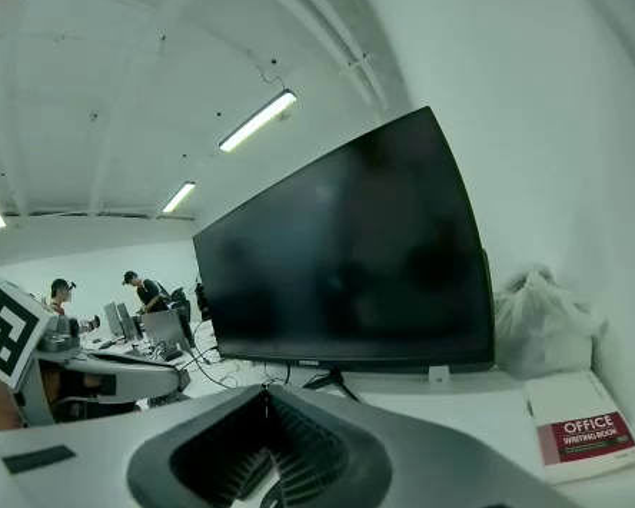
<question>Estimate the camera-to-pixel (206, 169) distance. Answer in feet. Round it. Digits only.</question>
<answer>11</answer>
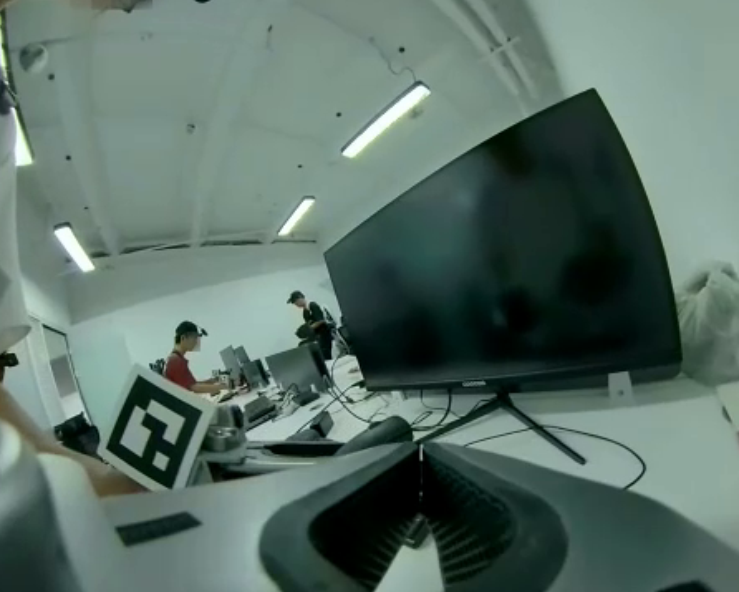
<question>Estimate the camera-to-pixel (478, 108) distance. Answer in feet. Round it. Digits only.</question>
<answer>8</answer>
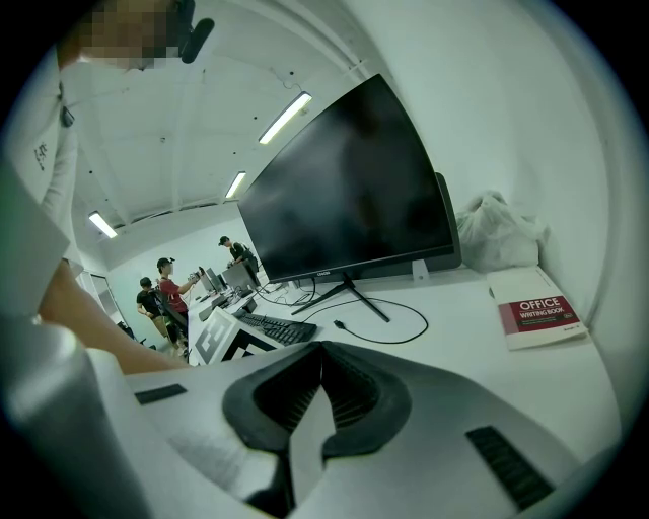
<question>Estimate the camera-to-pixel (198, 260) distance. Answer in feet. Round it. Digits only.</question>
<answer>11</answer>
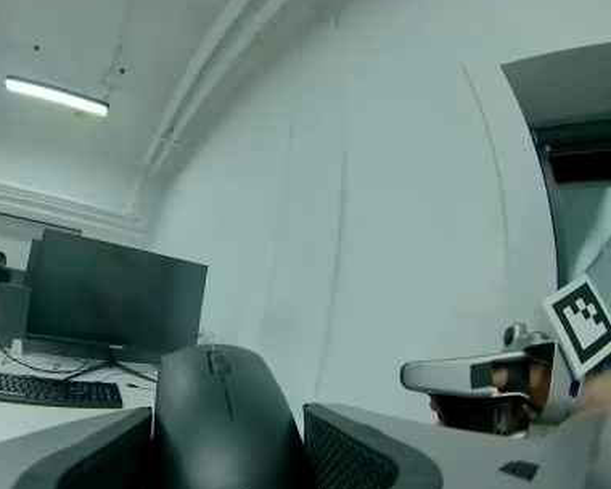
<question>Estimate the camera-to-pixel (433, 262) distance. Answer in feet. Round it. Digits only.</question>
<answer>2</answer>
